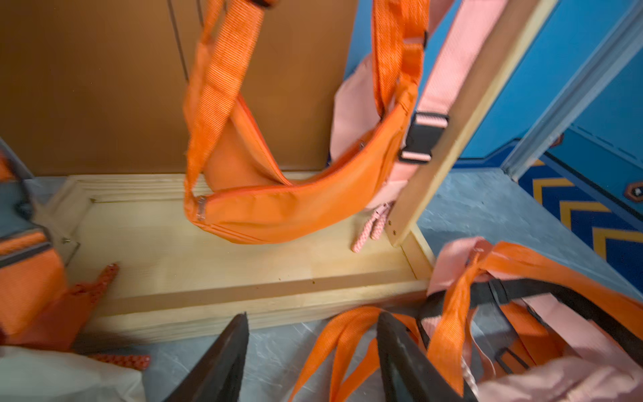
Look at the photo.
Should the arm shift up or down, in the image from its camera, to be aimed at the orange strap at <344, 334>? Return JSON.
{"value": "down"}
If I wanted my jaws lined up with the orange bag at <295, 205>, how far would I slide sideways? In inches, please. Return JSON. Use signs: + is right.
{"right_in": -0.9}
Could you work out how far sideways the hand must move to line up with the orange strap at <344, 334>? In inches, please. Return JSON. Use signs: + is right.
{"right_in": 1.5}
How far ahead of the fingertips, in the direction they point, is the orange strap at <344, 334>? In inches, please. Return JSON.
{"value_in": 4.9}
